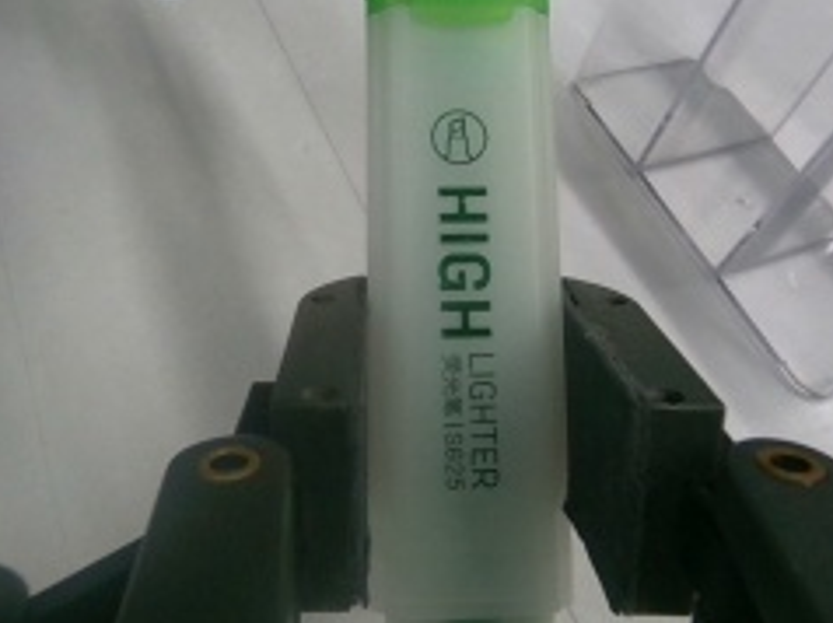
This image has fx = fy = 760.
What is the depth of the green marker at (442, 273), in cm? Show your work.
True span: about 2.0 cm
Endpoints: (372, 275), (558, 271)
Apparent span = sqrt((558 - 372)^2 + (275 - 271)^2) = 186 px
Depth = focal length * true span / apparent span = 760 * 2.0 / 186 = 8.2 cm
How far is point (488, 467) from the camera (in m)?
0.079
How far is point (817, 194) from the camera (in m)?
0.179
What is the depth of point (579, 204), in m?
0.226
